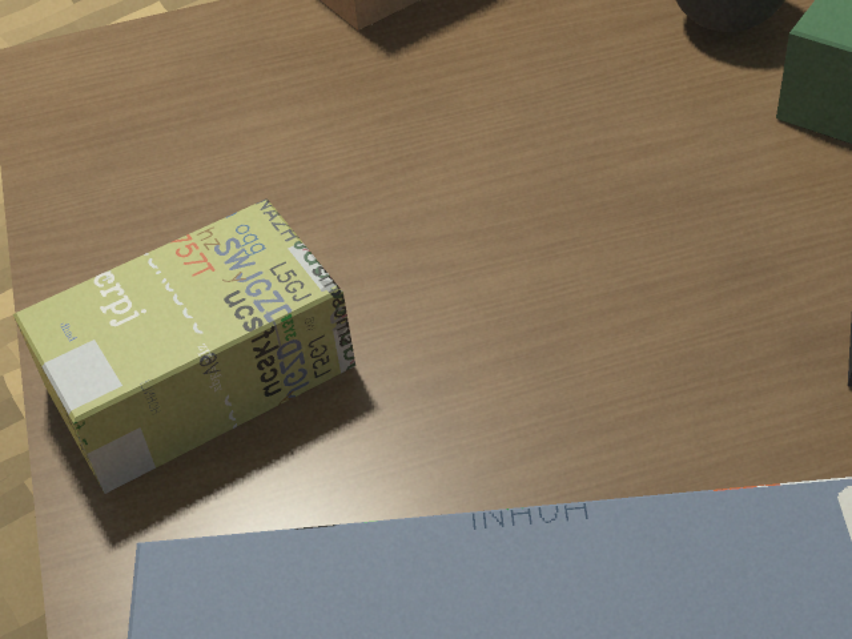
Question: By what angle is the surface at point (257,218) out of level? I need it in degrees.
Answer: about 0 deg

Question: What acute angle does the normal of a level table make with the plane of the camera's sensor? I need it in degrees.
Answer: about 48 deg

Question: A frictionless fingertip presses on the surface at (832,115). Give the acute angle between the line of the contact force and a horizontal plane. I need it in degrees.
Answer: about 0 deg

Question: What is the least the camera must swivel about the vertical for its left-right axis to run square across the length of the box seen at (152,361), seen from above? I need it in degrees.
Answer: about 63 deg

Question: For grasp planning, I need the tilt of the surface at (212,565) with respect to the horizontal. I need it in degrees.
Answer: about 0 deg

